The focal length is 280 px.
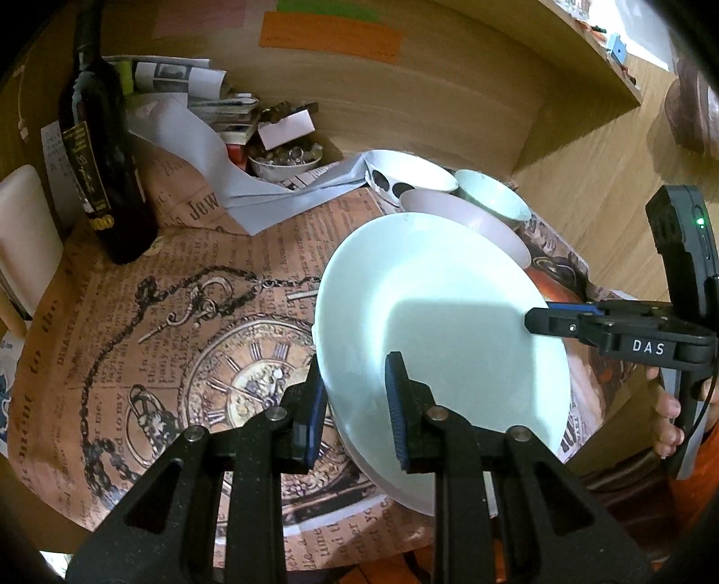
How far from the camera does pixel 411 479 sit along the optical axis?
8.8 centimetres

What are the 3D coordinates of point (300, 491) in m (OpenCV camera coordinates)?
(-0.032, 0.115, 0.123)

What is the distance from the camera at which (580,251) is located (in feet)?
1.122

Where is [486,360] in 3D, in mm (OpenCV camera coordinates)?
(78, 43, 150)

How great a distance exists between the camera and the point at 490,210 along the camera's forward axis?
0.341 m

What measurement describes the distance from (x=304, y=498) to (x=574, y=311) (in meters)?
0.200

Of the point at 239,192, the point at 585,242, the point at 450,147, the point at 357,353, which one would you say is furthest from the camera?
the point at 450,147

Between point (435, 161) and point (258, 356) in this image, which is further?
point (435, 161)

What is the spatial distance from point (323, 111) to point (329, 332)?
376 mm

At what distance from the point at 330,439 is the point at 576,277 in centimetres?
43.6

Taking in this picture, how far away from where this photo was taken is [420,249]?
0.172 meters

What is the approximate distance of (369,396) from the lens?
110mm

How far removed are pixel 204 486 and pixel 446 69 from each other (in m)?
0.517

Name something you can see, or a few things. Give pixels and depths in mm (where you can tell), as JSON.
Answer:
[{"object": "dark wine bottle", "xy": [104, 171]}, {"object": "printed paper", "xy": [180, 315], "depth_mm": 185}, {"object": "wooden wall", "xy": [450, 90], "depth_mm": 349}, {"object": "pale green plate", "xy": [441, 324], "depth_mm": 154}]

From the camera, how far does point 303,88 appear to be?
31.9 centimetres

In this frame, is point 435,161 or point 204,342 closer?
point 204,342

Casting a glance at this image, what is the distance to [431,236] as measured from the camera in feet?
0.588

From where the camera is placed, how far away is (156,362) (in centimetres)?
15.1
